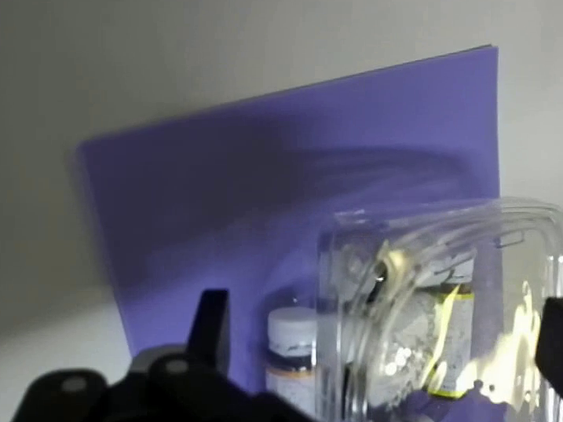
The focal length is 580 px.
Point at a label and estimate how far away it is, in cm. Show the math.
Pixel: (289, 383)
Edge pixels: (267, 389), (315, 394)
Apparent size = √((315 - 267)² + (394 - 389)²) = 48 px
Physical size ≈ 1.9 cm
Distance from the camera = focal length × physical size / apparent size = 580 × 1.9 / 48 = 23.0 cm
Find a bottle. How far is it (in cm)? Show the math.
Pixel: (293, 324)
Edge pixels: (266, 361), (313, 362)
Apparent size = √((313 - 266)² + (362 - 361)²) = 47 px
Physical size ≈ 1.9 cm
Distance from the camera = focal length × physical size / apparent size = 580 × 1.9 / 47 = 23.4 cm
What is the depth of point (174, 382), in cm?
11.0
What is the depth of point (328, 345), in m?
0.232
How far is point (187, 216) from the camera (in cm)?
20.3
